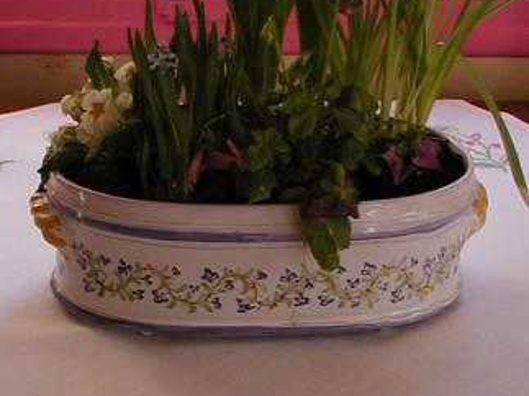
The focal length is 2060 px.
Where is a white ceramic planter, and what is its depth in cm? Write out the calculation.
Position in the image: (256, 261)
Edges: (59, 261), (456, 264)
Size in pixels = sqrt((456 - 59)^2 + (264 - 261)^2) = 397 px
Physical size ≈ 29.5 cm
Depth = focal length * physical size / size in pixels = 2060 * 29.5 / 397 = 153.1 cm
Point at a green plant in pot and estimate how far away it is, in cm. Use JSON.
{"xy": [316, 7], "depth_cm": 158.8}
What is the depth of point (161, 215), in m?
1.504
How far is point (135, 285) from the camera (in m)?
1.537
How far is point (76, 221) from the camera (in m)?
1.538
